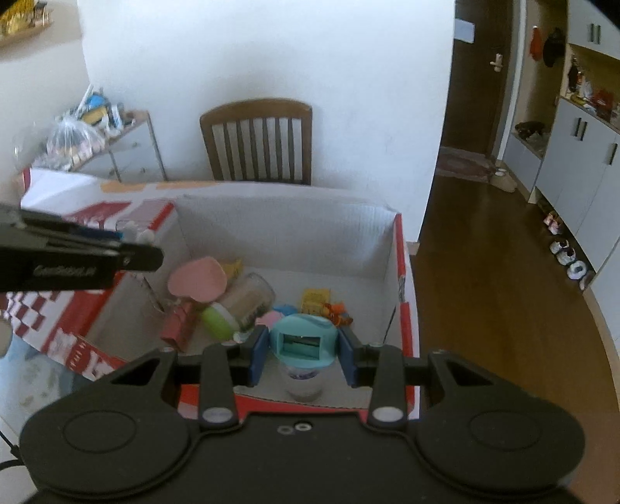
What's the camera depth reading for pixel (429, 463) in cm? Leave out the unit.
4.1
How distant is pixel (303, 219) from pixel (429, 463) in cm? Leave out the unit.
29.8
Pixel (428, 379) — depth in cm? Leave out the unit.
8.3
